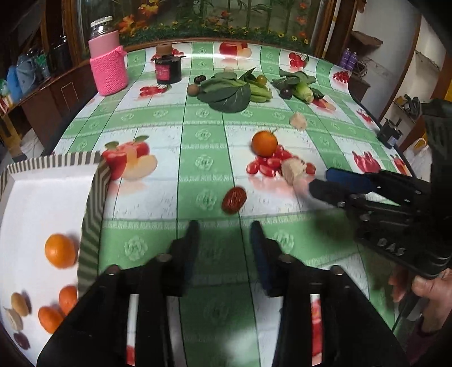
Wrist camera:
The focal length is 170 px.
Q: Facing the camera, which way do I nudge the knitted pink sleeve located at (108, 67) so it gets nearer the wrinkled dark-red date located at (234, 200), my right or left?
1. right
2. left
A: 2. left
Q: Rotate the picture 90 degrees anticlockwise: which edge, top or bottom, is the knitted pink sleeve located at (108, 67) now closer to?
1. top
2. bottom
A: 2. bottom
